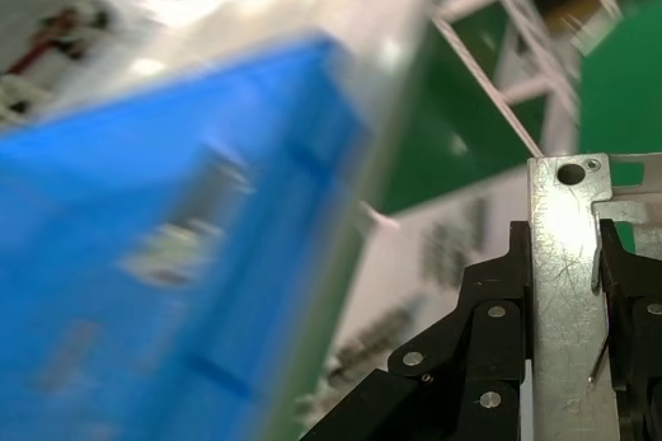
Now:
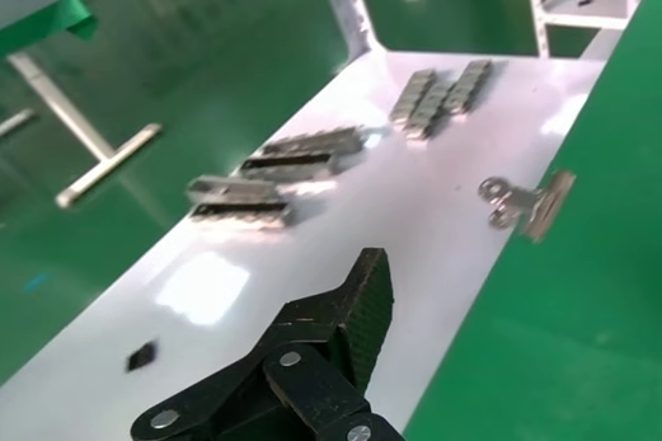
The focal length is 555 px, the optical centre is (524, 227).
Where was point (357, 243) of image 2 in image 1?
hidden
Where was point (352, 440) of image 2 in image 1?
on the gripper
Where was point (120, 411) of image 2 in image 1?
out of view
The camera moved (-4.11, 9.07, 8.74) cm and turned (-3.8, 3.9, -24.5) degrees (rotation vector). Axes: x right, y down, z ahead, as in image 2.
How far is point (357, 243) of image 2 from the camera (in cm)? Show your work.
Match in image 1: hidden, so can't triangulate
Depth ≈ 56.8 cm
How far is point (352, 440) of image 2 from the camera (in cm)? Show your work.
Match in image 1: it moves with the camera, so can't triangulate
Depth ≈ 8.7 cm
